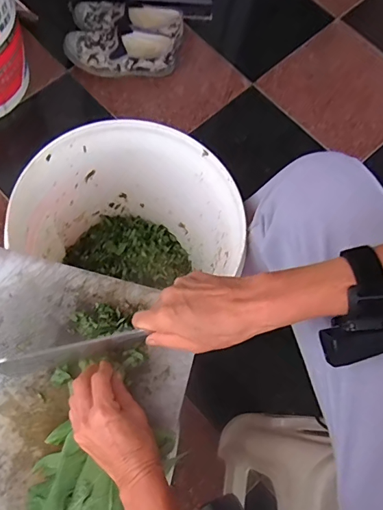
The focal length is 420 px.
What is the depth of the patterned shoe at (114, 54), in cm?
94.7
